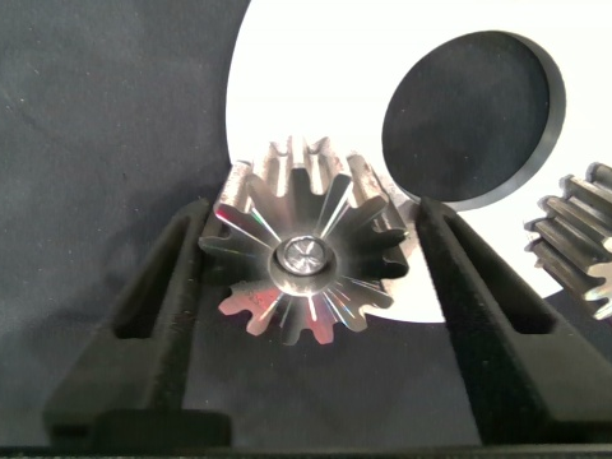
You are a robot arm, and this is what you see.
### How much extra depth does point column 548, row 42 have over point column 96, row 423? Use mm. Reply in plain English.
Subtracting the depth of point column 96, row 423 from that of point column 548, row 42 gives 52 mm.

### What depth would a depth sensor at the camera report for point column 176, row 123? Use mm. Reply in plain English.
Seen from the camera, point column 176, row 123 lies at a depth of 119 mm.

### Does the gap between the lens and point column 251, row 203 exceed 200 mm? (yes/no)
No

